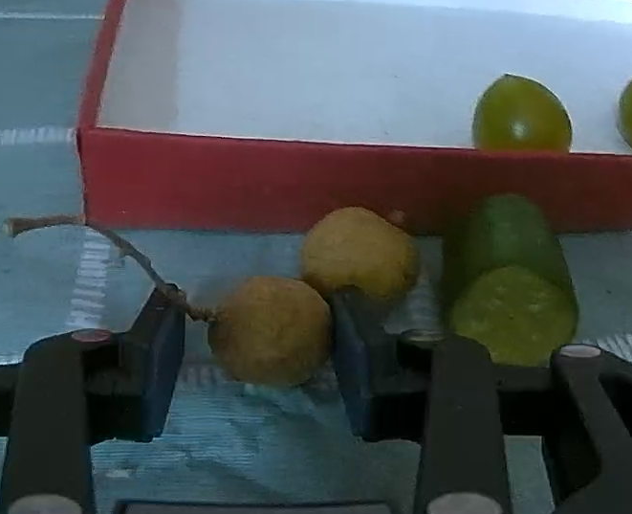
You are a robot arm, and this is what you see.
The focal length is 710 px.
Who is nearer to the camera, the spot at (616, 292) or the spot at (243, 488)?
spot at (243, 488)
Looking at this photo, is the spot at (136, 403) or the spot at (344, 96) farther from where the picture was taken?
spot at (344, 96)
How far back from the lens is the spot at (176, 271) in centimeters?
19.2
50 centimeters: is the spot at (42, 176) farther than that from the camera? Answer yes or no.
No.
